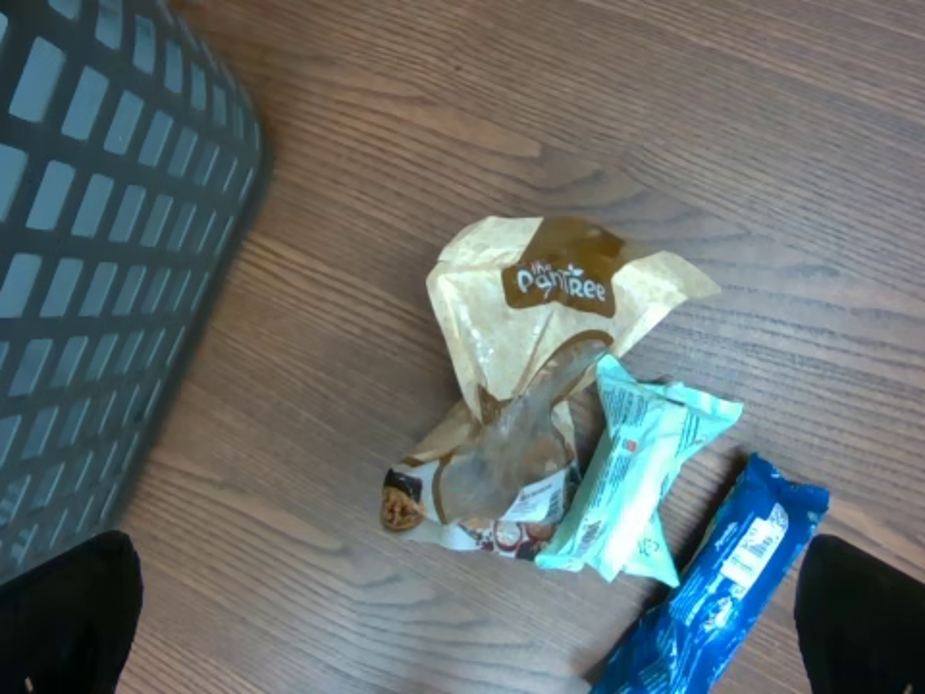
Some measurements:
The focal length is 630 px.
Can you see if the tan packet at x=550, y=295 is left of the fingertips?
no

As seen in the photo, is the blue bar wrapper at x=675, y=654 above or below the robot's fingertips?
below

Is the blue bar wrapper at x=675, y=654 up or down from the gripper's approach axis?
down

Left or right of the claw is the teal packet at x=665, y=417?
right

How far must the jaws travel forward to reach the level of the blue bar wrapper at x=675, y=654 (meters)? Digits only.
0.161

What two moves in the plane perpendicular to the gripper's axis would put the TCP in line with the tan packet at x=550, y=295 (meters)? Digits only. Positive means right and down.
0.044, 0.041

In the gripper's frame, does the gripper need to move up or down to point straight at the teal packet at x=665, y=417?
down

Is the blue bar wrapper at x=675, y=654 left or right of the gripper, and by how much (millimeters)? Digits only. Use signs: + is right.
117

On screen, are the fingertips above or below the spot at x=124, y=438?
below

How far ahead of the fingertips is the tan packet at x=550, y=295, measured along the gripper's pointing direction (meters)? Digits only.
0.222

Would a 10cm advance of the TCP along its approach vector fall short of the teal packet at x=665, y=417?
yes

